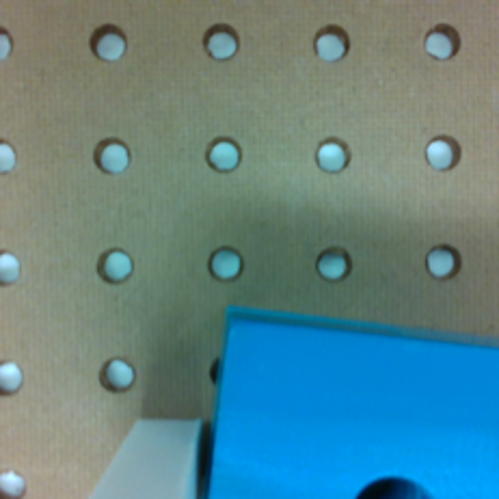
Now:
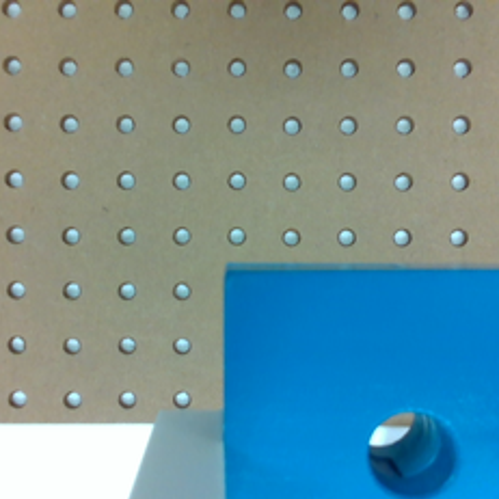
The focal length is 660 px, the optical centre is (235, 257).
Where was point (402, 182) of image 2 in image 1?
out of view
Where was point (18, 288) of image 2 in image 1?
out of view
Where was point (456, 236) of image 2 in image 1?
out of view
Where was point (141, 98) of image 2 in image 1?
out of view
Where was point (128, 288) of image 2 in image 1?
[9, 374]
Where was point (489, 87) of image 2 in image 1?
out of view
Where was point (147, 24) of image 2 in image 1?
out of view
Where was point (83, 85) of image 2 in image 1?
out of view
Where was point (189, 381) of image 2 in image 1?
out of view
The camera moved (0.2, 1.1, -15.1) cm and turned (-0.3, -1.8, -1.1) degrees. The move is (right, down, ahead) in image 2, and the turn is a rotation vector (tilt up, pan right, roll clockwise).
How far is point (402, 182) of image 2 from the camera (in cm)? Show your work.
Same point in image 1: out of view, so can't triangulate
Estimated depth ≈ 30.5 cm
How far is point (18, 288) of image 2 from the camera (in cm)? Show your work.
Same point in image 1: out of view, so can't triangulate
Estimated depth ≈ 30.5 cm
